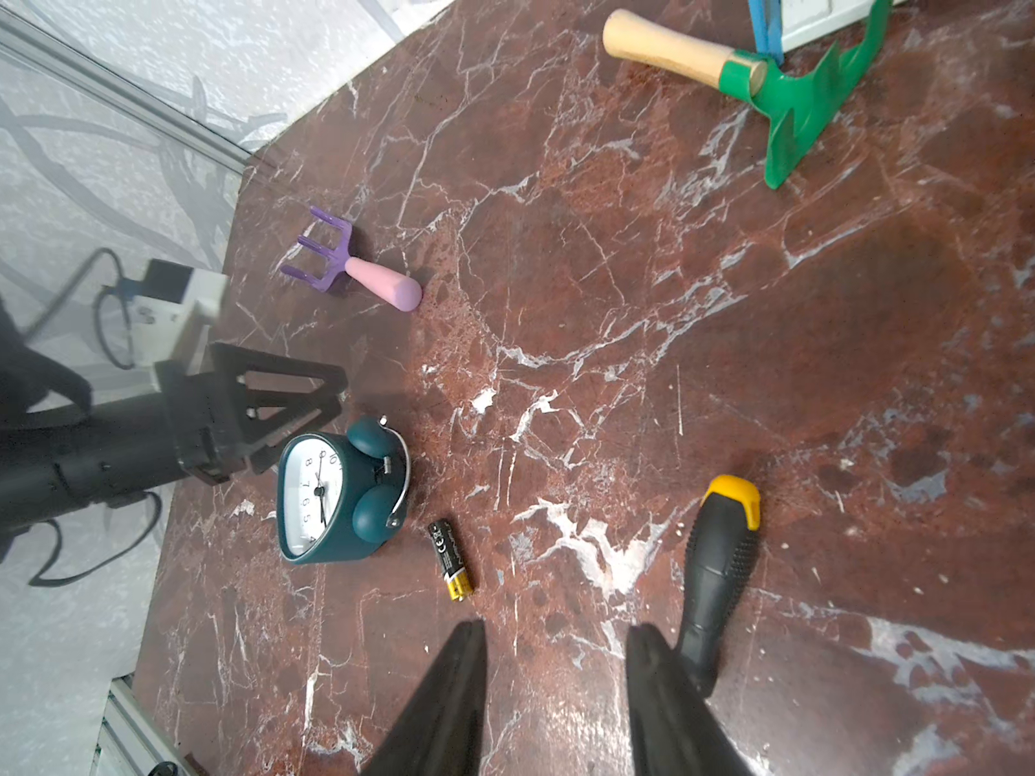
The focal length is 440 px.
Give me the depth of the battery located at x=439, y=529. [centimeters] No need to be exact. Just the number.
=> 29
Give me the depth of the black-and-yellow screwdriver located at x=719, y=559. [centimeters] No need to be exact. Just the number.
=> 18
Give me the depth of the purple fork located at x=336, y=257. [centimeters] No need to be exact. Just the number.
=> 43
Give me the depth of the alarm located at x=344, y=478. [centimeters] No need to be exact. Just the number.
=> 29
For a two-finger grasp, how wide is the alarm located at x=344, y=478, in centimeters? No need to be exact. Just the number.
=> 10
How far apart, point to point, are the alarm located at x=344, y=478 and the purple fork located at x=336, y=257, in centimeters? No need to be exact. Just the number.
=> 24
